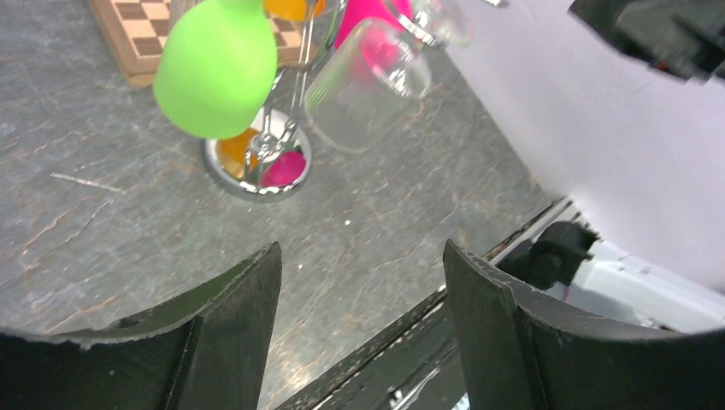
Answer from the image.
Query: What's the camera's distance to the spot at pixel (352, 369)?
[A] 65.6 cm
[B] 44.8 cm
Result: [B] 44.8 cm
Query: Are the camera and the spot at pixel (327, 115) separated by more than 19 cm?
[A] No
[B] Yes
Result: [B] Yes
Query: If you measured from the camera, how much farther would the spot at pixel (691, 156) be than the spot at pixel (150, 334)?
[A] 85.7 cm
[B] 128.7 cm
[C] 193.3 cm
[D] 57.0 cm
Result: [D] 57.0 cm
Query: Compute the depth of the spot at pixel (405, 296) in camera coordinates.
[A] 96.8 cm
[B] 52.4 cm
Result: [B] 52.4 cm
